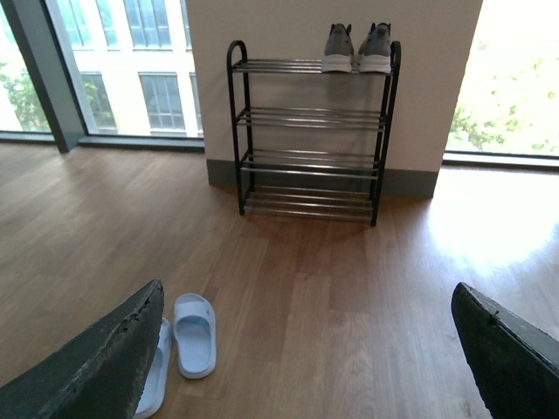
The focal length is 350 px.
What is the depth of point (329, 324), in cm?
77.0
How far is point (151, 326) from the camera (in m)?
0.09
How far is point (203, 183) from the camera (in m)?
1.32
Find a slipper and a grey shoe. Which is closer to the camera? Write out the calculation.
Slipper: at (195, 316), depth ~ 73.9 cm
Grey shoe: at (338, 51), depth ~ 91.9 cm
Compare the depths: 73.9 < 91.9
Closer to the camera: slipper
